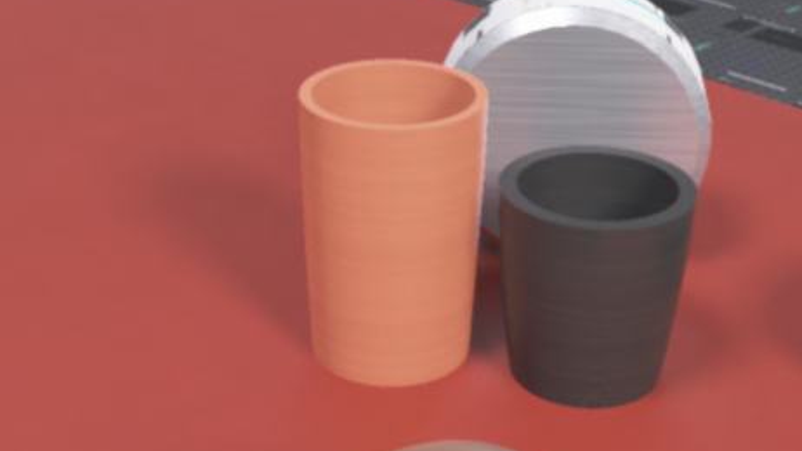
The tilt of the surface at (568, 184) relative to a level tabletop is 87°.
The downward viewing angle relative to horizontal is 26°.
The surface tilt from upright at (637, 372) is 8°.
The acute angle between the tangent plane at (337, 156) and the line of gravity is 1°.
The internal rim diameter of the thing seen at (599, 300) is 0.043 m.
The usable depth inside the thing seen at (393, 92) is 0.073 m.
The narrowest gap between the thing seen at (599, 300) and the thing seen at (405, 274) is 0.005 m.
